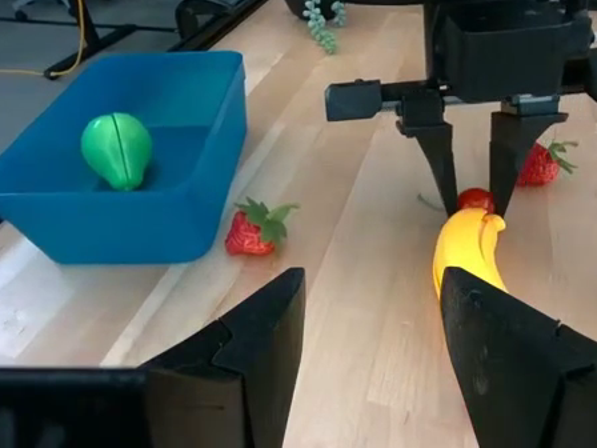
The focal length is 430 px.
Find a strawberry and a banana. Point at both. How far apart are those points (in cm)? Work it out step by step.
Strawberry: at (257, 230), depth: about 26.2 cm
Banana: at (468, 239), depth: about 24.1 cm
Difference across the image: about 12.1 cm
Depth difference = 26.2 - 24.1 = 2.1 cm
Total distance = sqrt(difference across the image^2 + depth difference^2) = sqrt(12.1^2 + 2.1^2) = 12.3 cm
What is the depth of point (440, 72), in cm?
24.2
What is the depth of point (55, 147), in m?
0.29
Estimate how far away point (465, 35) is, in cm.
19.9
